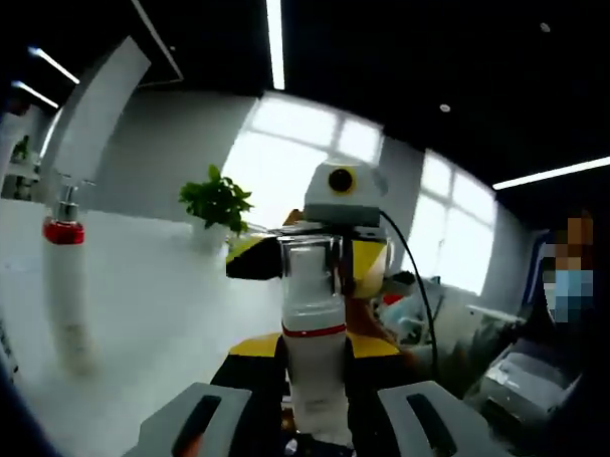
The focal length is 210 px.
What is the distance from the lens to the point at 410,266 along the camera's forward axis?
237.5 centimetres

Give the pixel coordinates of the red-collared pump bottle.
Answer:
(65, 285)

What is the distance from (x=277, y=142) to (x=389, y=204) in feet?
5.117

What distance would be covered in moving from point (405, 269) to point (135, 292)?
2.621 m

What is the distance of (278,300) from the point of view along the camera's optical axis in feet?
1.731

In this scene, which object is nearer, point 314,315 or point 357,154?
point 314,315

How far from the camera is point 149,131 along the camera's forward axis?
220.5 cm

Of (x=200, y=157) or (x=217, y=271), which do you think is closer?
(x=217, y=271)

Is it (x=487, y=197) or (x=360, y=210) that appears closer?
(x=360, y=210)

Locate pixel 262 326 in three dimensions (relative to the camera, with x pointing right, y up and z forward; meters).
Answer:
(-0.076, -0.175, 0.347)

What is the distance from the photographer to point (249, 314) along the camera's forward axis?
1.253ft

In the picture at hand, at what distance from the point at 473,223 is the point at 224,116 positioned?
150.94 inches

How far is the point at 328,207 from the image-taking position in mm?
201

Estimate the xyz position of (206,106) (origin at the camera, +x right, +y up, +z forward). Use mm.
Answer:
(-1333, 1657, 2325)

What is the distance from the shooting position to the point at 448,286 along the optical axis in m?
2.340

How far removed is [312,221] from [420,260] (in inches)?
104.40

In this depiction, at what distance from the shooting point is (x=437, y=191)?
2489 millimetres

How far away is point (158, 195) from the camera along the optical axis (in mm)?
2175

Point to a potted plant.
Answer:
[216,200]

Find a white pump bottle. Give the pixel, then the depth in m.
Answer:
(312, 315), 0.087 m
